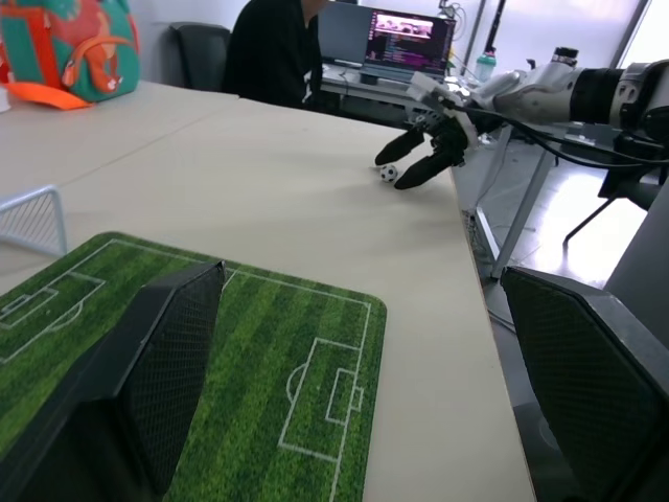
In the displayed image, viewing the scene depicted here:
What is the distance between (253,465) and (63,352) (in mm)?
124

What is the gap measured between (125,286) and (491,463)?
244 millimetres

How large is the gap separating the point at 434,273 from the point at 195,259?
7.64 inches

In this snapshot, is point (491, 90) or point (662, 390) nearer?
point (662, 390)

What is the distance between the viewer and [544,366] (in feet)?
0.273

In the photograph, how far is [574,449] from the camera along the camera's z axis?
7.4cm

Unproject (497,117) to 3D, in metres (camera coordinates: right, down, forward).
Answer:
(0.192, -0.156, 0.482)

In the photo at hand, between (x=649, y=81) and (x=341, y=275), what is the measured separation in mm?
343

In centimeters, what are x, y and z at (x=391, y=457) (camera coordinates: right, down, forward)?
(2.8, 9.9, 19.7)

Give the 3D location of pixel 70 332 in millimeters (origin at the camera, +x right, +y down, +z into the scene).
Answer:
(-150, 47, 235)

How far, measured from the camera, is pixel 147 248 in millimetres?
321

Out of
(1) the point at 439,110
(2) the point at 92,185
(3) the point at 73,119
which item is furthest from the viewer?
(3) the point at 73,119

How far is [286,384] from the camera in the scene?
22.4 cm

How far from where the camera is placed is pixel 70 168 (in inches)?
17.11

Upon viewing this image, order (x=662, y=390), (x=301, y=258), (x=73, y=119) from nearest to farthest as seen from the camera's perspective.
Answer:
(x=662, y=390) < (x=301, y=258) < (x=73, y=119)

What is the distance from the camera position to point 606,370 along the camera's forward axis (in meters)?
0.066

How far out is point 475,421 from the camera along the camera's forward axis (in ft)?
0.730

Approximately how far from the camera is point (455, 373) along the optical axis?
25.3 centimetres

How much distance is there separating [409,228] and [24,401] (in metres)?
0.331

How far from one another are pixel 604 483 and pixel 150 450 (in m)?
0.073

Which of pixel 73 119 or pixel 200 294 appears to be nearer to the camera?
pixel 200 294

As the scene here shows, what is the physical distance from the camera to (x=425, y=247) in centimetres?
39.0

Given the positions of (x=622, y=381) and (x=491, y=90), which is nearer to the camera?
(x=622, y=381)
